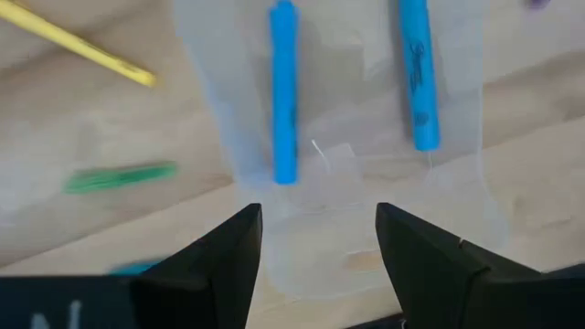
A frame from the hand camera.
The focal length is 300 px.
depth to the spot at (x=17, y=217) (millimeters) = 249
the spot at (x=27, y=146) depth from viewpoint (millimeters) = 225
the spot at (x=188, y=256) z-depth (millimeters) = 66
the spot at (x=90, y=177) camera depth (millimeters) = 235
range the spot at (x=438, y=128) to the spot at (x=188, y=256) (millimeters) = 193
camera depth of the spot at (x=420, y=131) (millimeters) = 205
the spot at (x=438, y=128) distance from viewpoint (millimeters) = 207
